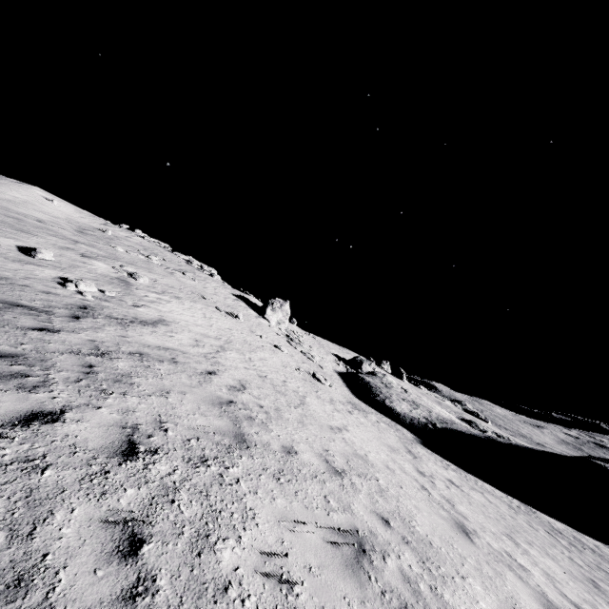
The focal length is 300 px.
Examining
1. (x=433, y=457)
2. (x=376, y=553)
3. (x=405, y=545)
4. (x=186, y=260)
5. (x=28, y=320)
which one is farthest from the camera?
(x=186, y=260)

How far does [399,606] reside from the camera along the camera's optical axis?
323cm

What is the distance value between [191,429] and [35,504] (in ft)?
8.35

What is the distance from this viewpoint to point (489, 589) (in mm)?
4504

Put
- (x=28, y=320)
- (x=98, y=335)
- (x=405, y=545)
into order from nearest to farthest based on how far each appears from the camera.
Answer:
(x=405, y=545), (x=28, y=320), (x=98, y=335)

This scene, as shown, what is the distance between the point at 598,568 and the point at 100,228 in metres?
42.0

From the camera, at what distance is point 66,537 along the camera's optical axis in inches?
89.9

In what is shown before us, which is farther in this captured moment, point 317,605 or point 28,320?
point 28,320

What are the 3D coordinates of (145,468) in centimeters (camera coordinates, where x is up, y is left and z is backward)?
(-185, 179, -343)

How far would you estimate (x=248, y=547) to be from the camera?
3.02m

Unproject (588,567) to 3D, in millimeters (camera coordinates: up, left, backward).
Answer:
(-8371, -9037, -9688)

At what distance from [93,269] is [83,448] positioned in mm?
15358

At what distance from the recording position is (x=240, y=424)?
616 cm

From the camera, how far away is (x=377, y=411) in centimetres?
2362

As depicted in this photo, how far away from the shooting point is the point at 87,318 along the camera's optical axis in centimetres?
911

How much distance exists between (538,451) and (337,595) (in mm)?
25851

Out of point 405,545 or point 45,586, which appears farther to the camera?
point 405,545

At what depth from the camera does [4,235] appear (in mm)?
13367

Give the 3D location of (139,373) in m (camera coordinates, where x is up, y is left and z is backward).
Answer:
(-1.44, 3.45, -6.36)

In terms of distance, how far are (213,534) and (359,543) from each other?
2145 mm

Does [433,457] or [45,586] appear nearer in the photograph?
[45,586]

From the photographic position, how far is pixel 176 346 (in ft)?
35.3

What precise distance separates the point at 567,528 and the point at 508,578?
58.8 feet
